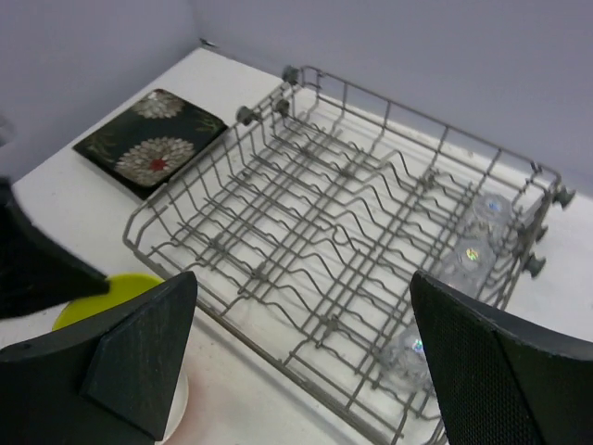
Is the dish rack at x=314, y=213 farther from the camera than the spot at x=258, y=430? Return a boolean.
True
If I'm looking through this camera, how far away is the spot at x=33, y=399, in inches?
2.4 inches
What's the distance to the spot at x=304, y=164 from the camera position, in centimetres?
63.5 centimetres
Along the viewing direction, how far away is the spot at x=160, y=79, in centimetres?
78.9 centimetres
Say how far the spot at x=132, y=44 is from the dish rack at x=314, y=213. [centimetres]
55.5 centimetres
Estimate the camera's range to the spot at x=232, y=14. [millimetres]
767 millimetres
